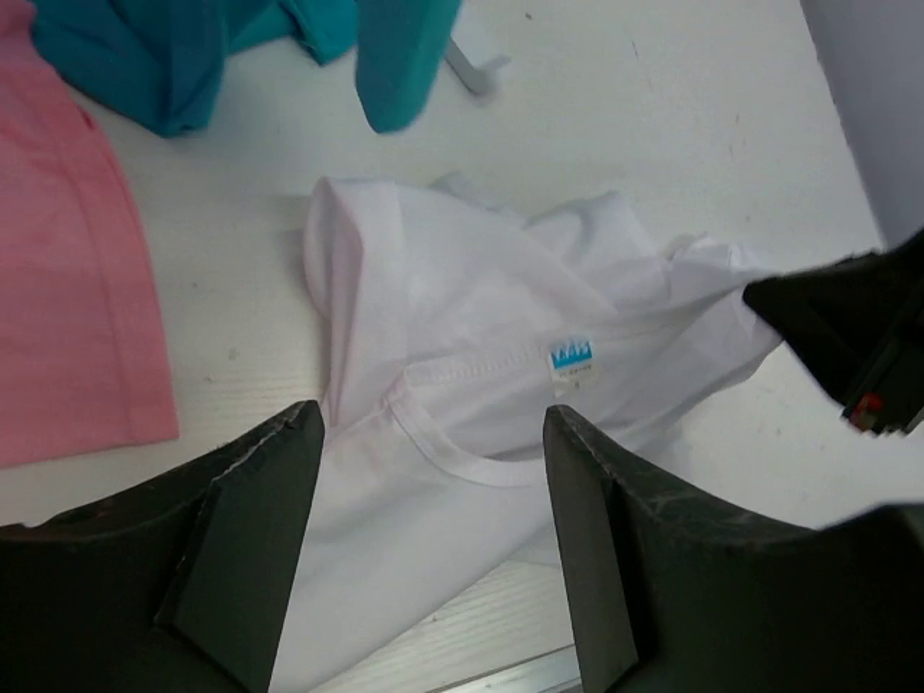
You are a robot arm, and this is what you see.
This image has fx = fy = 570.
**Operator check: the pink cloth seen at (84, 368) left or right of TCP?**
left

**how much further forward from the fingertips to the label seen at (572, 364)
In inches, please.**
approximately 4.0 in

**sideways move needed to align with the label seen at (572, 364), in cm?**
right 6.8 cm

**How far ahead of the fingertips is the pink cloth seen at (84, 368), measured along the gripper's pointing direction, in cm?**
approximately 9.3 cm

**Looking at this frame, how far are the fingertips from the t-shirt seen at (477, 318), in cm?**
approximately 20.6 cm

